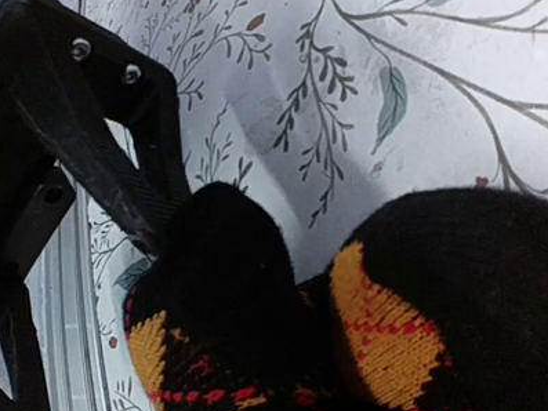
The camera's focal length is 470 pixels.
Please report the distance between the lens and the spot at pixel (418, 251). A rough figure will do.
=> About 74mm.
Which has the larger distance to the camera, the spot at pixel (482, 257) or the spot at pixel (106, 177)?
=> The spot at pixel (106, 177).
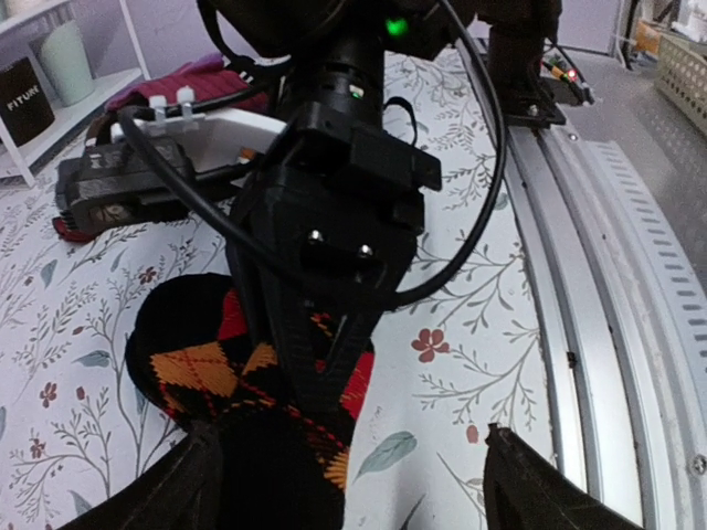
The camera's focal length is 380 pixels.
Please report the distance between the lens and the spot at pixel (471, 155). A rough figure will do.
=> About 286mm.
Which has the larger distance to the camera, the spot at pixel (243, 353) or the spot at pixel (397, 470)?
=> The spot at pixel (243, 353).
